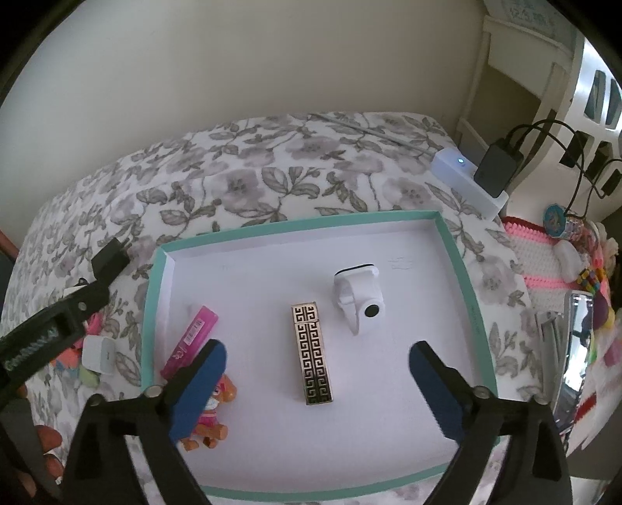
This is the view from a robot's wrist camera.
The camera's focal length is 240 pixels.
If you cropped inward from the right edge of this photo, which would be cut off first, the pink tube or the gold patterned bar?
[a] the pink tube
[b] the gold patterned bar
b
In a per-half count of items, which half's total, right or left, does the teal-rimmed white tray at (156, 280) not add to?
[a] left
[b] right
b
If the picture were rotated 90 degrees to the left, would the pink tube sit below or above the white power strip?
[a] above
[b] below
b
Suppose the photo is turned upside down. Does the white power strip end up nearer the top than the gold patterned bar?
[a] no
[b] yes
a
Splitting the picture with one vertical line so the gold patterned bar and the white power strip land on different sides, which side gets the white power strip: left or right?
[a] left
[b] right
b
Assuming identical actual sizes, which would cover fewer pixels: the white power strip or the white smartwatch?
[a] the white power strip
[b] the white smartwatch
a
